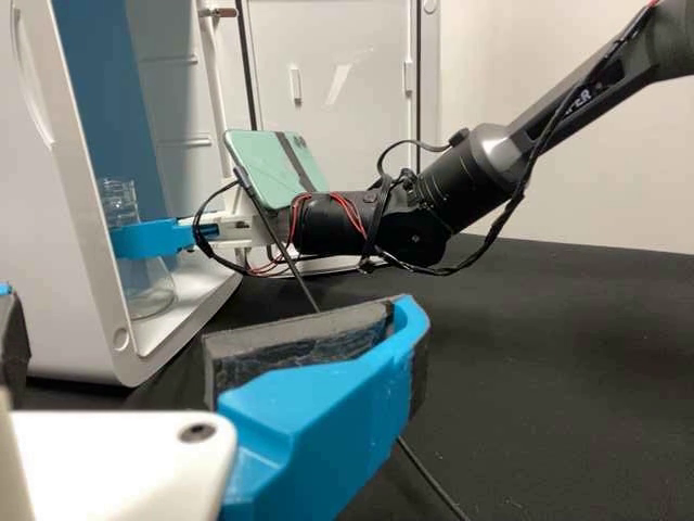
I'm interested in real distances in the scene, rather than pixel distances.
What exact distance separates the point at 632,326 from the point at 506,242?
257 mm

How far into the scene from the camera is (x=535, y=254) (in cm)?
67.5

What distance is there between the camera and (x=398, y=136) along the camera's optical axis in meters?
0.625

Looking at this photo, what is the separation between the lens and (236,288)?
0.625m

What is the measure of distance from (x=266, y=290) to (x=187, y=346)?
0.466 feet

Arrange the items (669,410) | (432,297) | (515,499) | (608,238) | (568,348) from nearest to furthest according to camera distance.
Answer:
(515,499) < (669,410) < (568,348) < (432,297) < (608,238)

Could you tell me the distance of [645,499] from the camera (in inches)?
11.90

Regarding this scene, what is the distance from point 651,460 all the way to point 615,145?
0.454m

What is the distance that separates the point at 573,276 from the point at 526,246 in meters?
0.109

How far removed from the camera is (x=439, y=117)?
651 millimetres

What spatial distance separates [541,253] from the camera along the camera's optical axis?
0.678 metres

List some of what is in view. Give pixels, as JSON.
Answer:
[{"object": "clear glass flask", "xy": [148, 291]}]

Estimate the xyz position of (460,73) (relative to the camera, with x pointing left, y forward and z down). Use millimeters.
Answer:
(-161, 680, -263)

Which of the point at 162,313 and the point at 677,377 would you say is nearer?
the point at 677,377

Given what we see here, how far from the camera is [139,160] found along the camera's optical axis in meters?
0.554

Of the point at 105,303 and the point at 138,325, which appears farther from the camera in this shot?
the point at 138,325

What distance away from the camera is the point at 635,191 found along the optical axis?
2.159 ft

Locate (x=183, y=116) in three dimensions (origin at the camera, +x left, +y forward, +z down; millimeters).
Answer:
(183, 557, -166)
